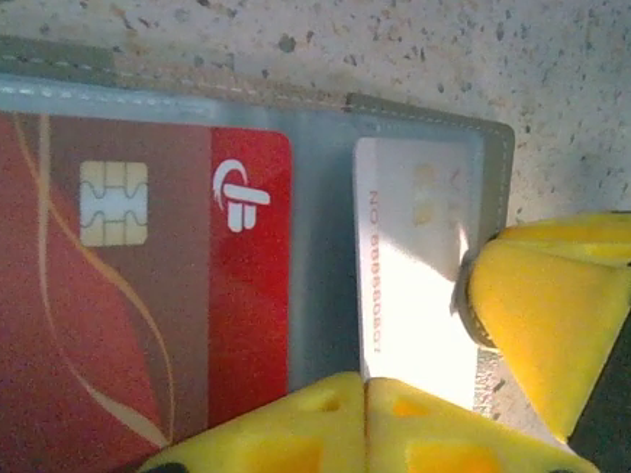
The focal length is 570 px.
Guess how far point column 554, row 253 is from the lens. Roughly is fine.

Depth: 4 in.

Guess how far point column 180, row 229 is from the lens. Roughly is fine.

Depth: 3 in.

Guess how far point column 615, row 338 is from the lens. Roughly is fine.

Depth: 4 in.

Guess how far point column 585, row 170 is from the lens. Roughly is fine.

Depth: 7 in.

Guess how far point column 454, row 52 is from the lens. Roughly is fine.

Depth: 5 in.

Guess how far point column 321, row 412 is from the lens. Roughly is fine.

Depth: 3 in.

